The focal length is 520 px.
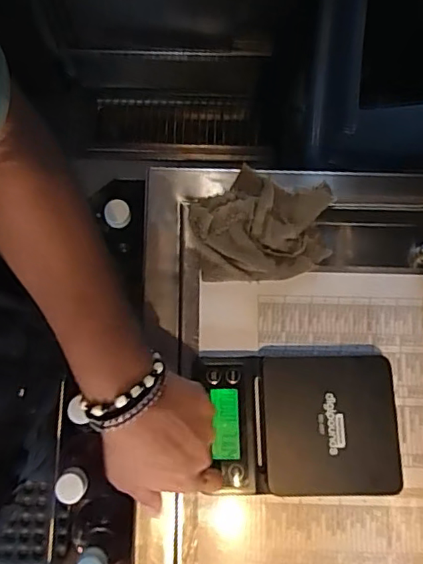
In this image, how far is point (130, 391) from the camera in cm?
39.4

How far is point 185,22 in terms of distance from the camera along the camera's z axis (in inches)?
57.11

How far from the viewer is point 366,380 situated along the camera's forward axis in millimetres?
526

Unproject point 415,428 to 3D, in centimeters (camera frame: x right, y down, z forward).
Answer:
(20.1, 14.3, 55.4)

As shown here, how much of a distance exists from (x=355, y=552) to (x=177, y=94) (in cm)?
122.9

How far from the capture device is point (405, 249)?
582mm

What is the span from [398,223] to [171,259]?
25.1 centimetres

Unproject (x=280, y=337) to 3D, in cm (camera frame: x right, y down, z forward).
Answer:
(7.1, 5.6, 56.0)

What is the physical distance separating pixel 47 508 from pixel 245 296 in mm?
492

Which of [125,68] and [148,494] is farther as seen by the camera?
[125,68]

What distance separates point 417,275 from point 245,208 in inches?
7.73

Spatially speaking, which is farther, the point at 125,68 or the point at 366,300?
the point at 125,68

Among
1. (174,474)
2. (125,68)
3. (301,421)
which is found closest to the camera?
(174,474)

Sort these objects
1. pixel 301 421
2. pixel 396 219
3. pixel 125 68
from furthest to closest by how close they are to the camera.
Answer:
1. pixel 125 68
2. pixel 396 219
3. pixel 301 421

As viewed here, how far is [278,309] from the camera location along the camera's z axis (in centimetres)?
56.2

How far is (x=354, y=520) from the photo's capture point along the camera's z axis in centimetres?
54.0

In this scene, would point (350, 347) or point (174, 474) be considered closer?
point (174, 474)

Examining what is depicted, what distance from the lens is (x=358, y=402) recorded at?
52.4cm

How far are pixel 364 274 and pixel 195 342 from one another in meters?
0.195

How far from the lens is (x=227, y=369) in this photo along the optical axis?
54.0cm

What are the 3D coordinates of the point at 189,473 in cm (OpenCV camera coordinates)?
(-1.9, 14.8, 42.8)

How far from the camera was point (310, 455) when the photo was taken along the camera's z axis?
524 millimetres

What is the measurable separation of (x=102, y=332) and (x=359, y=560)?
0.344 meters
